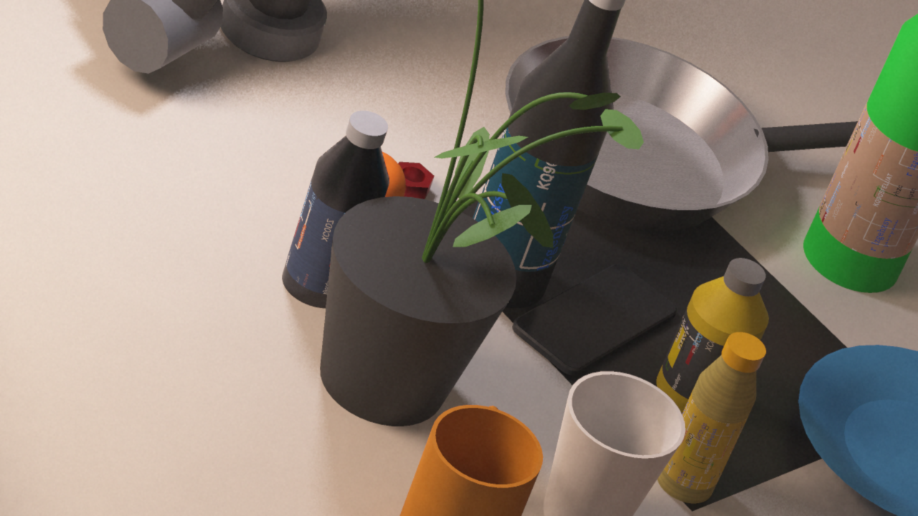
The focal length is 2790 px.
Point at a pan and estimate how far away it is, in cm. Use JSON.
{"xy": [681, 140], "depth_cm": 248.8}
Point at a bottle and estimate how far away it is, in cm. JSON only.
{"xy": [714, 420], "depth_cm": 207.6}
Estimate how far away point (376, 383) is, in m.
2.069
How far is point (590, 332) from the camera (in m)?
2.240
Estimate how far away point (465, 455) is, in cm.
200.8
